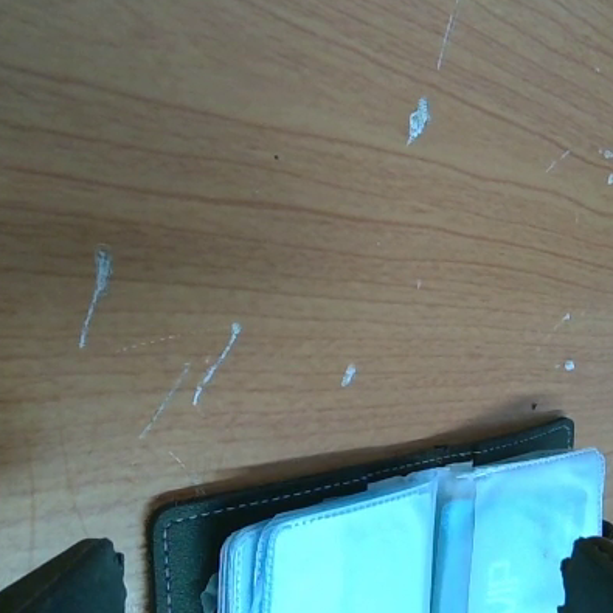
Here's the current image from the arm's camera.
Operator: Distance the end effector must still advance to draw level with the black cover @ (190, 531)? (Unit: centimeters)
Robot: 3.1
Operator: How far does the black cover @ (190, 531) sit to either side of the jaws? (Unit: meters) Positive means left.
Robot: 0.033
